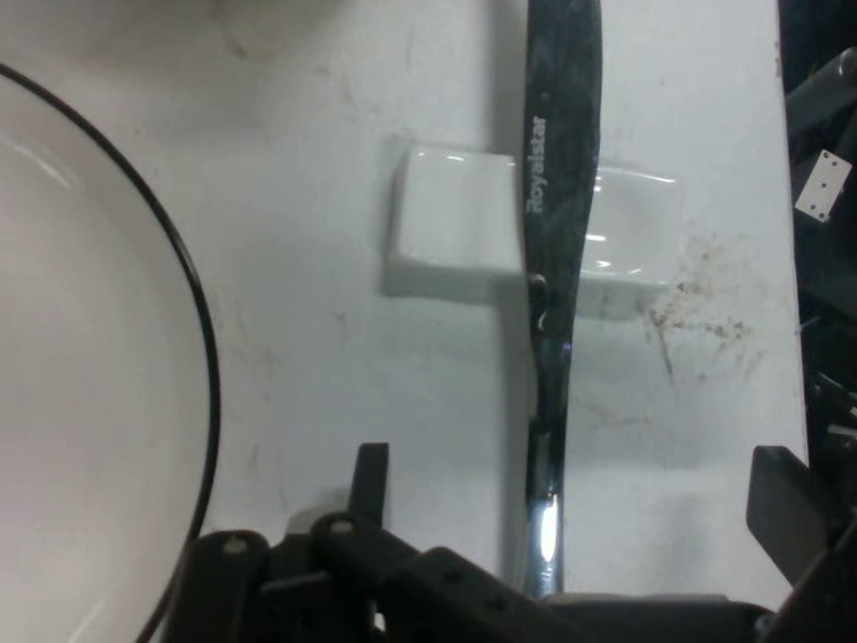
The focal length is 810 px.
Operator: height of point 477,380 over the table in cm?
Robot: 0.0
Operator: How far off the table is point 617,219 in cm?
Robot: 1.5
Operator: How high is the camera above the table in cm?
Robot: 21.1
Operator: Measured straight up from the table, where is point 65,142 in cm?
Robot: 1.5
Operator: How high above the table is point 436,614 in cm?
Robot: 10.4
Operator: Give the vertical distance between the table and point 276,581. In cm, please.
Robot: 8.6
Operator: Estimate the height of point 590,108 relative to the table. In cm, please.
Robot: 2.1
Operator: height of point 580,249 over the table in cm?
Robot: 1.7
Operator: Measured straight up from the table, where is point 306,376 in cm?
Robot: 0.0
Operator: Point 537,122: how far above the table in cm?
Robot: 1.9
